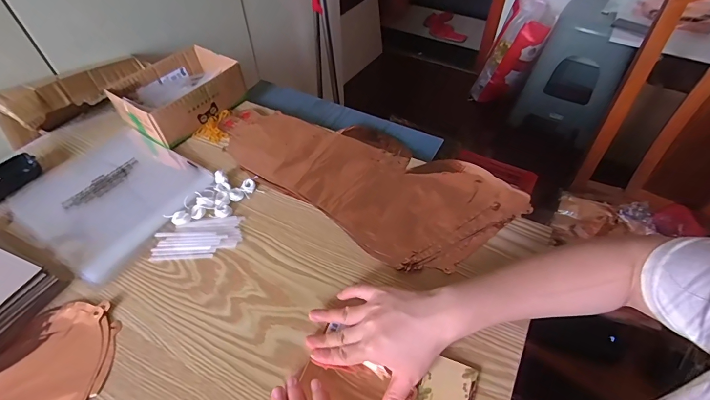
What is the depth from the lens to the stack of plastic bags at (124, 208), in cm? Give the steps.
Opposite edges: (57, 256), (172, 150)
Actual size across the view ≈ 22.9 cm
Apparent size = √((172 - 57)² + (256 - 150)²) = 156 px
Focal length ≈ 370 px
Distance = focal length · actual size / apparent size = 370 · 22.9 / 156 = 54.3 cm
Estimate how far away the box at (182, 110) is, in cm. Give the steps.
Opposite edges: (125, 121), (240, 65)
Actual size across the view ≈ 22.0 cm
Apparent size = √((240 - 125)² + (121 - 65)²) = 128 px
Distance = focal length · actual size / apparent size = 370 · 22.0 / 128 = 63.6 cm
